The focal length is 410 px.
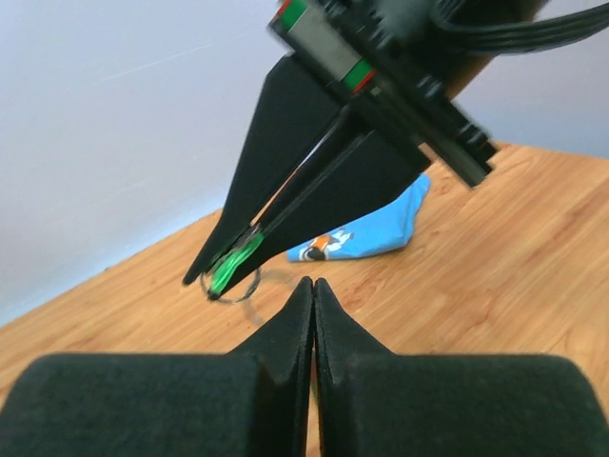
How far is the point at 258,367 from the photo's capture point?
0.120ft

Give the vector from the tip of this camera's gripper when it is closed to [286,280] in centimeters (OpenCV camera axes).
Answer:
(-2.5, 4.1, 33.8)

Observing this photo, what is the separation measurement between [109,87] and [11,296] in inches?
12.44

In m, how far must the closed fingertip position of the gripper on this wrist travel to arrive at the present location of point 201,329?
0.335

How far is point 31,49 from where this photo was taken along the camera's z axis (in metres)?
0.507

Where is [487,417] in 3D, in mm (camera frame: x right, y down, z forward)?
(14, 15, 31)

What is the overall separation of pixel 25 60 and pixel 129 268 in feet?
0.952

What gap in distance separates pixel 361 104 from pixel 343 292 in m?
0.348

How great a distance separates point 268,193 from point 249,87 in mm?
611

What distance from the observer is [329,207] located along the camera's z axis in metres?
0.126

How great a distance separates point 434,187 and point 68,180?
0.510 m

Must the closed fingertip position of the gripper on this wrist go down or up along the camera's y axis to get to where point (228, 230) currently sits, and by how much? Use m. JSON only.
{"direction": "up", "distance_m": 0.019}

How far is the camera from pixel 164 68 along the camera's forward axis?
1.970ft

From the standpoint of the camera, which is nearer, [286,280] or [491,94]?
[286,280]

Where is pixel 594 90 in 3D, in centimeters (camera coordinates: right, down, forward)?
(40.5, -19.2, 55.7)

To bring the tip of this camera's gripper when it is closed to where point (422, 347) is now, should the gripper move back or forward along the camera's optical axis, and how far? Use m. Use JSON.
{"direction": "forward", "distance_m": 0.212}

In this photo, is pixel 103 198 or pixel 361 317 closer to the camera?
pixel 361 317

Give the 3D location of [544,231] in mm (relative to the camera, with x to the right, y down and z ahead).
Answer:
(270, 4, 450)

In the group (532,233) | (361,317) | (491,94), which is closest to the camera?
(361,317)

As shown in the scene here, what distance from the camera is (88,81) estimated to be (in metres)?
0.552

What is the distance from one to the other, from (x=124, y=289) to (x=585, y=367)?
1.707ft

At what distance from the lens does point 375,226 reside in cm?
49.9

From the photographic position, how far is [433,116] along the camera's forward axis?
0.118 metres

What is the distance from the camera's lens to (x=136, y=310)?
50.7 cm

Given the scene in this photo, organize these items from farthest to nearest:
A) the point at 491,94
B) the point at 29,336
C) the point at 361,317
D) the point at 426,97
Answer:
the point at 491,94 → the point at 29,336 → the point at 361,317 → the point at 426,97

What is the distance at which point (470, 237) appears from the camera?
0.473m

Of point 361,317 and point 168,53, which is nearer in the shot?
point 361,317
